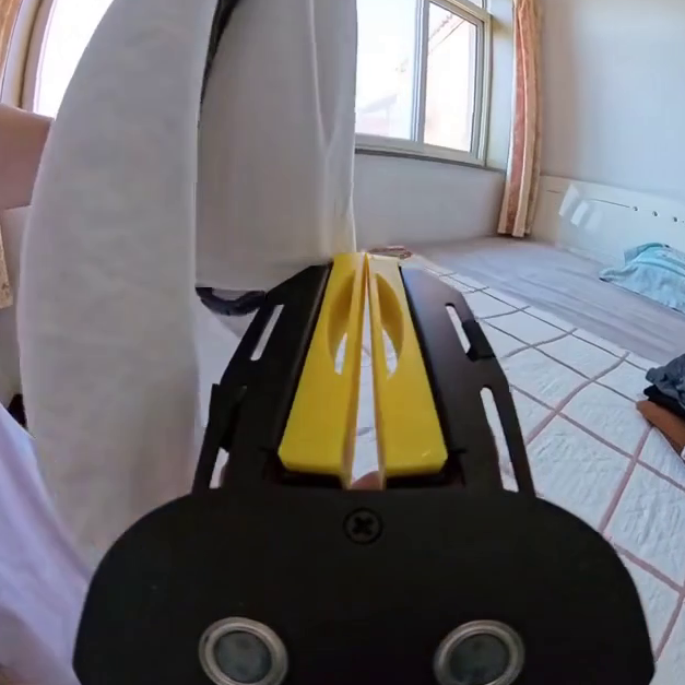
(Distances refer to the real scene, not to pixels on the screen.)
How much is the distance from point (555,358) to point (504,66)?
93.7 inches
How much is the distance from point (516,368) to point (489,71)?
96.9 inches
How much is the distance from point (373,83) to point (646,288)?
78.2 inches
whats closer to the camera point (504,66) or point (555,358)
point (555,358)
